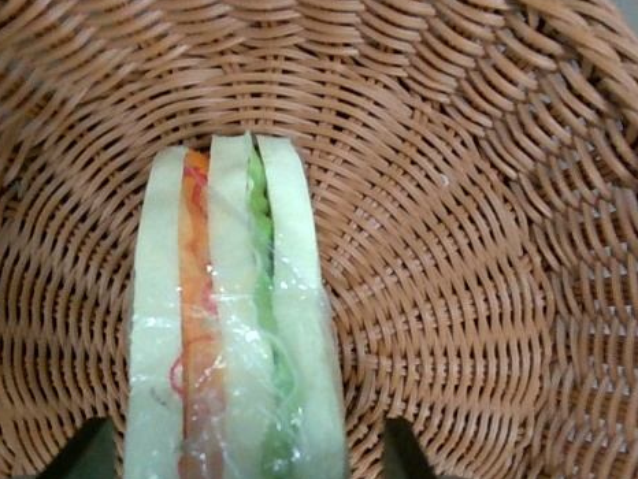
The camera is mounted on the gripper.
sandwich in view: Yes.
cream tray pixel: No cream tray in view.
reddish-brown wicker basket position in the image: x=507, y=200
